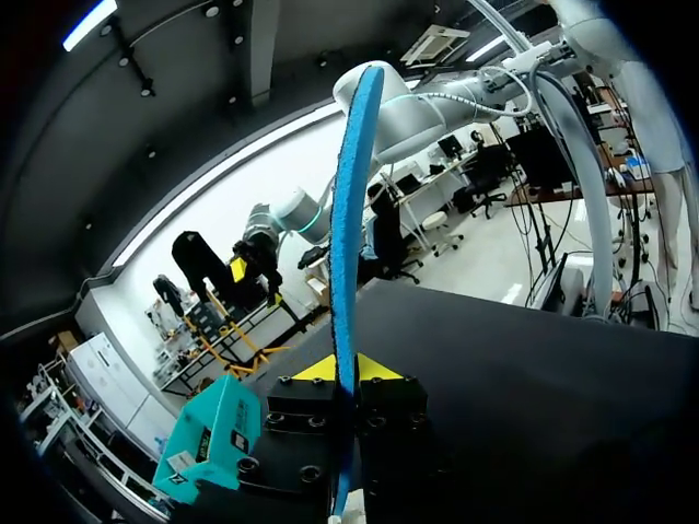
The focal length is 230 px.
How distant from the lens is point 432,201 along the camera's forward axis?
12.710ft

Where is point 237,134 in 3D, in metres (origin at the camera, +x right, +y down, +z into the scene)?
(-1.525, -1.769, 2.557)

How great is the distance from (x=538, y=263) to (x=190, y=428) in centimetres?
228.6

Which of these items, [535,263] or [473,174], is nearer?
[535,263]

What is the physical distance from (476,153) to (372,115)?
14.816 ft

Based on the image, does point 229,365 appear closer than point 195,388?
Yes

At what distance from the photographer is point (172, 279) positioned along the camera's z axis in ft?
8.62

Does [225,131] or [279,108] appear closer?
[225,131]

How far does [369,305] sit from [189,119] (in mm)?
3287

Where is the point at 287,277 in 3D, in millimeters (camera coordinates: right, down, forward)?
(-869, 212, 3141)

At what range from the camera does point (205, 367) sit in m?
2.73

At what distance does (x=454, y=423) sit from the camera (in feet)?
0.90

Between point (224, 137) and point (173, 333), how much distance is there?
2894 millimetres

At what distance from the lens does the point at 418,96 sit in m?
0.31

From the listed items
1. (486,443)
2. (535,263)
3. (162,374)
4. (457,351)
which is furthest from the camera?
(162,374)

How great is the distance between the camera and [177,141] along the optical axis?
219.5 cm

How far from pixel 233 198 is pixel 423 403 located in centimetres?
341.8

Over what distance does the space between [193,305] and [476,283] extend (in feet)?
10.16

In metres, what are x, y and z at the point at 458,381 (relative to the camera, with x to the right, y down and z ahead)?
(0.200, 0.216, 0.347)

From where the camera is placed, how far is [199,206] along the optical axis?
2.75m

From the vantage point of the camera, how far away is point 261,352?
7.141ft

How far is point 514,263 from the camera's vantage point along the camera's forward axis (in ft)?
5.27

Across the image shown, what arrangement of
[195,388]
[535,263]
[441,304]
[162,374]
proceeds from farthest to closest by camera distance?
[195,388], [162,374], [535,263], [441,304]
